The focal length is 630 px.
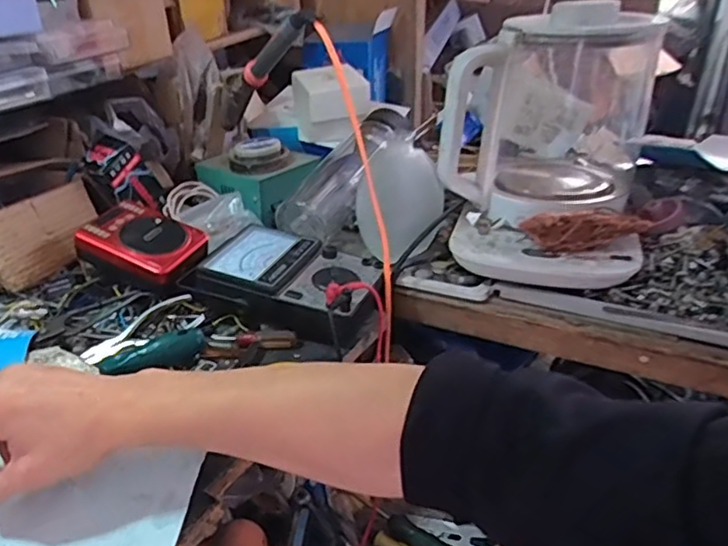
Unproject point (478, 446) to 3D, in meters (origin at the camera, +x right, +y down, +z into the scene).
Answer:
(0.057, 0.091, 0.336)

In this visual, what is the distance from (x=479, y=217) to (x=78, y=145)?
1.611 feet

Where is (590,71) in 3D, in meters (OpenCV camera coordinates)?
(0.203, -0.185, 0.656)

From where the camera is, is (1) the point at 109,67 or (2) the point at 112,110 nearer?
(1) the point at 109,67

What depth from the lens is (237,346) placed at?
1.844ft

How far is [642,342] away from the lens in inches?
22.32

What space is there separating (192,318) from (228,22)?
568 mm

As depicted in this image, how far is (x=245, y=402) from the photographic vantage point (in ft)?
1.244

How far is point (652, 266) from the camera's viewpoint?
624mm

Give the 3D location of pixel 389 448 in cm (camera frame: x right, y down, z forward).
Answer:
(1.3, 10.1, 36.1)

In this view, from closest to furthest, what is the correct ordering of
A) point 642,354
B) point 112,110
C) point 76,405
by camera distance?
point 76,405 → point 642,354 → point 112,110

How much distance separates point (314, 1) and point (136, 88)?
42.3 centimetres

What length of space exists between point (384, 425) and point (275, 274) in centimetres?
25.7

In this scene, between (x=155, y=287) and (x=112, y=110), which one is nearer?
(x=155, y=287)

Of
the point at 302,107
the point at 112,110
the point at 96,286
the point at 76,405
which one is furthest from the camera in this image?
the point at 302,107

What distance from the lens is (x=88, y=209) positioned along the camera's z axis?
0.679 m

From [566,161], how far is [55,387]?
60.6cm

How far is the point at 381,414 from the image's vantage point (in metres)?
0.360

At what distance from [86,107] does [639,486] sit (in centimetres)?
80.0

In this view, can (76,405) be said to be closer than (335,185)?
Yes

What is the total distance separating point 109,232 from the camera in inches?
24.10

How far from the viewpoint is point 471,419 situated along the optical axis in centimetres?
34.1

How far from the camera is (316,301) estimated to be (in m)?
0.568
